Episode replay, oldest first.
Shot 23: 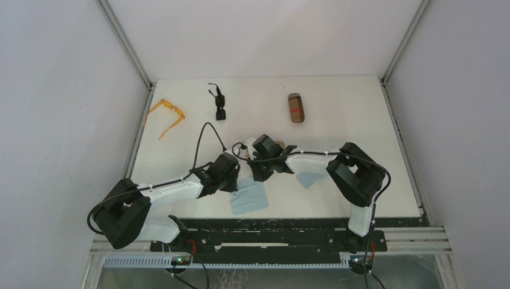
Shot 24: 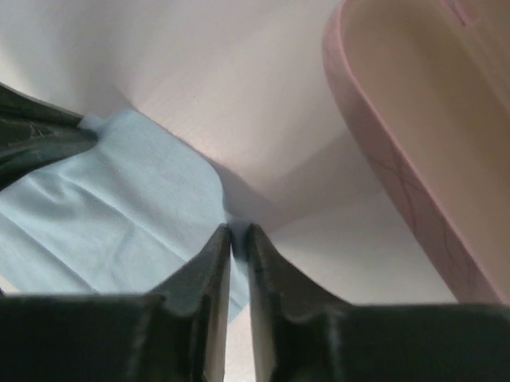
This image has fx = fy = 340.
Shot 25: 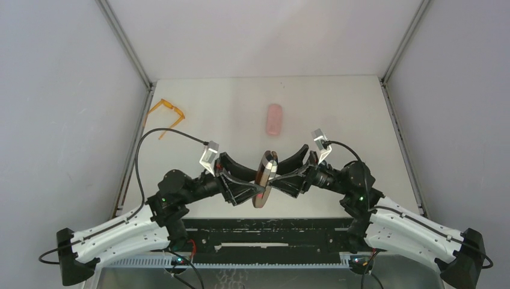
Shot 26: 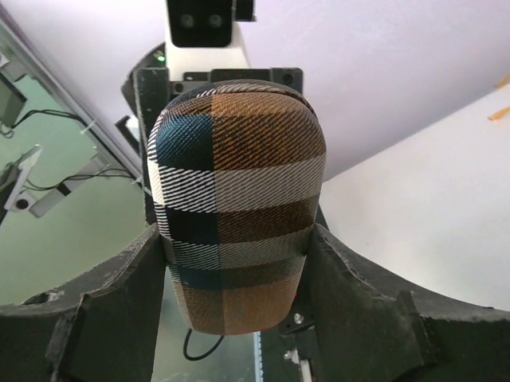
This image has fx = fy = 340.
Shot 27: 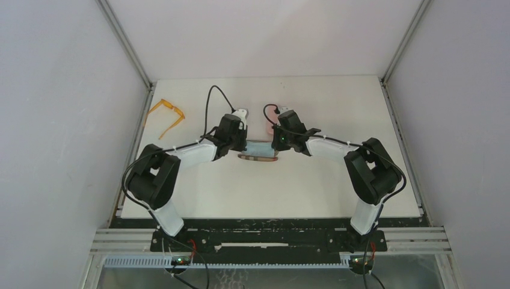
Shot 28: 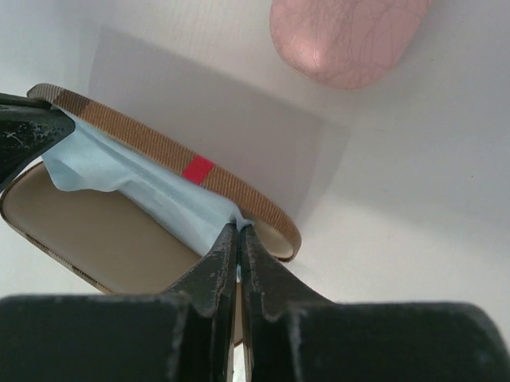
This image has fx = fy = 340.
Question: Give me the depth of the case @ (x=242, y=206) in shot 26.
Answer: around 11.2 cm

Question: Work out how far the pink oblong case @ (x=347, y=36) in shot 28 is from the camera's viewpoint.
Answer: around 14.2 cm

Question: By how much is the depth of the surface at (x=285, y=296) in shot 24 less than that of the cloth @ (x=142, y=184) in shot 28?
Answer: 10.2 cm

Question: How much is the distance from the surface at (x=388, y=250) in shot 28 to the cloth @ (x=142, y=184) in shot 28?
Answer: around 13.3 cm

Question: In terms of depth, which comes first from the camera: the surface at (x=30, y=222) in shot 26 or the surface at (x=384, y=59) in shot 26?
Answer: the surface at (x=384, y=59) in shot 26

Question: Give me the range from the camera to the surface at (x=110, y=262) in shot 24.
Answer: around 17.3 cm

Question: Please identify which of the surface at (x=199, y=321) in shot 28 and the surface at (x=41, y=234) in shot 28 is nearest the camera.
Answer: the surface at (x=199, y=321) in shot 28

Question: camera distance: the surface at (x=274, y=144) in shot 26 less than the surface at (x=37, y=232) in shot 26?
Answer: yes

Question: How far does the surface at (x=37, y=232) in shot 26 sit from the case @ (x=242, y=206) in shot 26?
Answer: around 129.5 cm

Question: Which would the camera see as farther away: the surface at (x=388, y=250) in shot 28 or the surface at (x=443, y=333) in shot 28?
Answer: the surface at (x=388, y=250) in shot 28

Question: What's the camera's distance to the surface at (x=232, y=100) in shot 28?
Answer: around 19.0 cm

